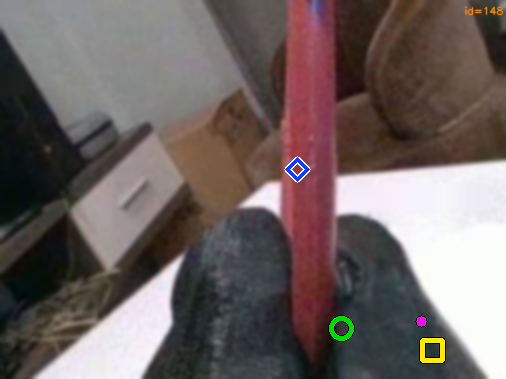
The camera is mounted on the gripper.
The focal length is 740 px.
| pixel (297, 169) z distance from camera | 0.074 m |
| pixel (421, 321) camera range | 0.069 m |
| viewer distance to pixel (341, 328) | 0.071 m |
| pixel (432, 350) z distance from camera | 0.066 m |
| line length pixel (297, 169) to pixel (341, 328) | 0.016 m |
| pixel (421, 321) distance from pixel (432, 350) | 0.004 m |
